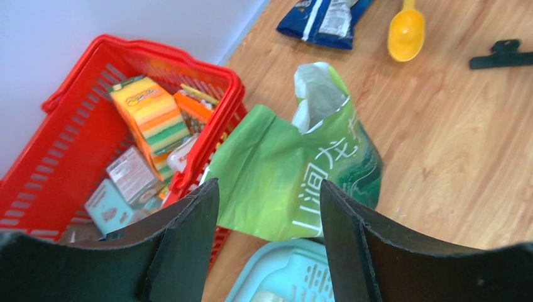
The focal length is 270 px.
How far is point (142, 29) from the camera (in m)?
0.510
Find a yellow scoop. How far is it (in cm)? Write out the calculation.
Location: (406, 29)
Opposite edges: (389, 29), (424, 31)
Apparent span = sqrt((424 - 389)^2 + (31 - 29)^2) = 35 px
Real span: about 6.0 cm
Distance from the camera = focal length * real span / apparent span = 270 * 6.0 / 35 = 46.3 cm
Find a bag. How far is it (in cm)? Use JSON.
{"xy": [276, 157], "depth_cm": 28.7}
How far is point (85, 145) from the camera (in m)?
0.491
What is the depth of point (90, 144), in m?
0.498
